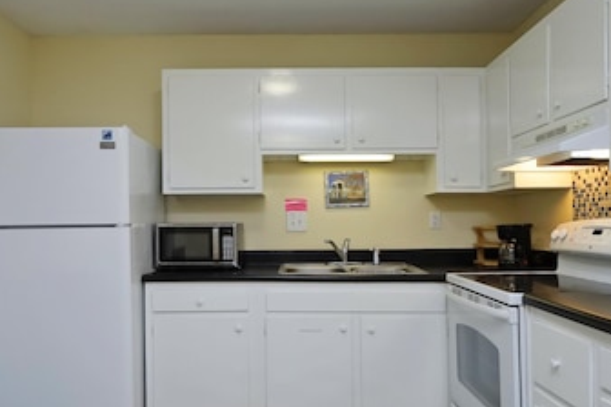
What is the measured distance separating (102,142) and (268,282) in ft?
3.58

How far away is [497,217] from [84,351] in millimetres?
2585

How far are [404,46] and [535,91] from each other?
1.16m

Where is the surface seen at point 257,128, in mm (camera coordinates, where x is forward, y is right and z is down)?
(3042, -287, -440)

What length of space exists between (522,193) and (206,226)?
2008 mm

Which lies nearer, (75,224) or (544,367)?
(544,367)

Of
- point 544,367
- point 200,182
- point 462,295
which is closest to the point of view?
point 544,367

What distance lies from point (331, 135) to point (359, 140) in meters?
0.16

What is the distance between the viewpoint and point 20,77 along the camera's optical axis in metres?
3.19

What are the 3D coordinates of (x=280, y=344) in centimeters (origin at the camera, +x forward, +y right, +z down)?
(271, -13, 75)

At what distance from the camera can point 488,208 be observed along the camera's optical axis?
3.40 m

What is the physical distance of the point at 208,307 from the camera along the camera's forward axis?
8.90 feet

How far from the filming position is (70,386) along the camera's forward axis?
8.11 feet

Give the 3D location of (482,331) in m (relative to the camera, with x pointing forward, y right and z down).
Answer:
(2.19, 0.74, 0.54)

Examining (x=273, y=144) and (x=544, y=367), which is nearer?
(x=544, y=367)

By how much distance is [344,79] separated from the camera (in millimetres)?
3068

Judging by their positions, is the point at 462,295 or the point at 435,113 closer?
the point at 462,295

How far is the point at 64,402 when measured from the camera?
2468 millimetres

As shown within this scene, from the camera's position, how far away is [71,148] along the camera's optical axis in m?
2.48

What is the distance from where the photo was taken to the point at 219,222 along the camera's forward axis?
10.4 feet

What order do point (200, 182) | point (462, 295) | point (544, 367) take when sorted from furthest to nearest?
point (200, 182), point (462, 295), point (544, 367)

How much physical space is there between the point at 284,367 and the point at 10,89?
2295 mm

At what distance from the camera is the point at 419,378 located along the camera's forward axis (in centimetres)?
270
